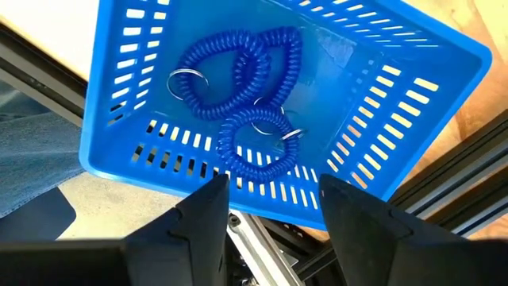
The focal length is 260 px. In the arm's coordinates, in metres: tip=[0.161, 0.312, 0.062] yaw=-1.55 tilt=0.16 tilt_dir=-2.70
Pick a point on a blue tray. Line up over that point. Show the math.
Blue tray: pixel (381, 104)
Spot straight below the gripper: (262, 119)
Gap right in the image ≈ 0.069 m
Gap up in the image ≈ 0.015 m
Image right, in the arm's axes = (cos(yaw), sin(yaw)) = (cos(-1.55), sin(-1.55)) = (0.021, -1.000)
Image up, in the arm's axes = (-sin(yaw), cos(yaw)) = (1.000, 0.021)
Move = gap right × image right + gap up × image up = 0.069 × (0.021, -1.000) + 0.015 × (1.000, 0.021) = (0.016, -0.069) m
Goal = tip + move = (0.161, 0.312) + (0.016, -0.069) = (0.177, 0.243) m
Length of the move = √(0.016² + (-0.069)²) = 0.071 m
Already lined up (within 0.02 m)? 0.071 ≥ 0.02, so no
